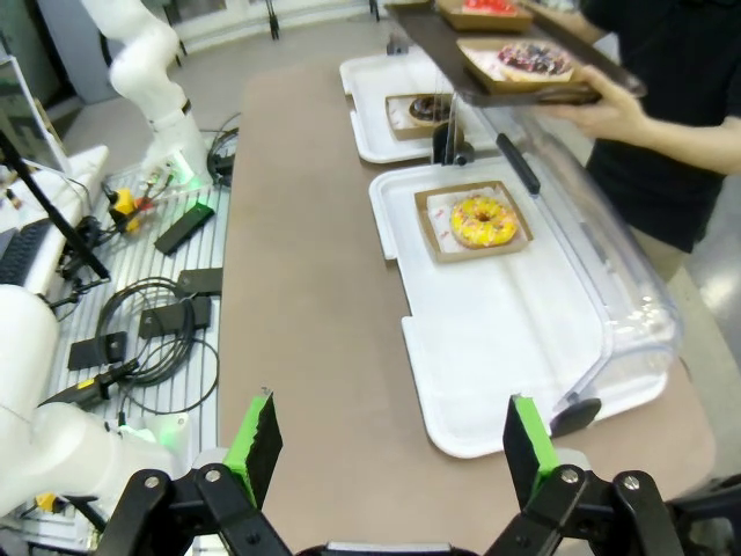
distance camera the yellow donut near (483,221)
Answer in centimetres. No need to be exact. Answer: 58 cm
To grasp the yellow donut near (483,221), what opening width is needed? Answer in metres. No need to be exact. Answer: 0.10 m
